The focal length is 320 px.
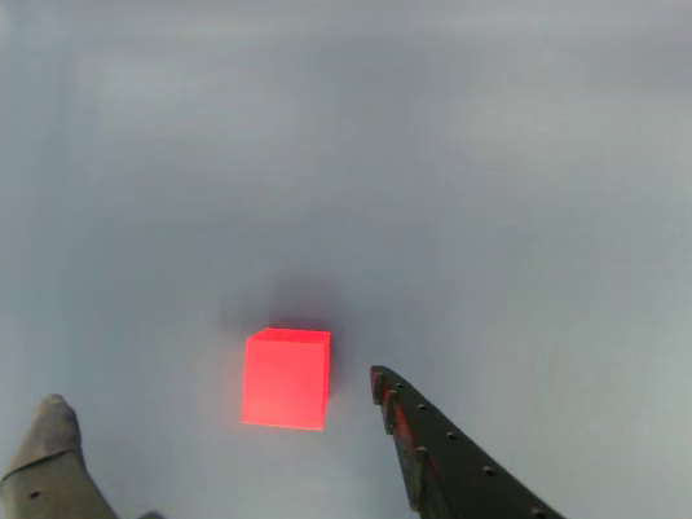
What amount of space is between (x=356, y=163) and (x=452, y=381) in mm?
123

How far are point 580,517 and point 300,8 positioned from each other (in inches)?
11.77

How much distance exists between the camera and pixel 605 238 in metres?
0.177

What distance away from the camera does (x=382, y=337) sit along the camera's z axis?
0.170m

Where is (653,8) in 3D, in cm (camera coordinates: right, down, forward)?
(16.4, -13.5, 17.9)

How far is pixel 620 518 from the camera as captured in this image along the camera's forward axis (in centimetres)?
17.1

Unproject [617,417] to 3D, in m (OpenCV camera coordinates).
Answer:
(0.133, 0.078, 0.174)

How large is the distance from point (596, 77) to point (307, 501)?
268mm

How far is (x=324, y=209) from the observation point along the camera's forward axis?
6.74 inches

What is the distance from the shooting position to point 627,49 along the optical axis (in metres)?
0.180

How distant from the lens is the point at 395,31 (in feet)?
0.571

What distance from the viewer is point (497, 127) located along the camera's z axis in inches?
6.94

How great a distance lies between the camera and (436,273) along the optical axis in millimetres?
173

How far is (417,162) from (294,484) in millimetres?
179
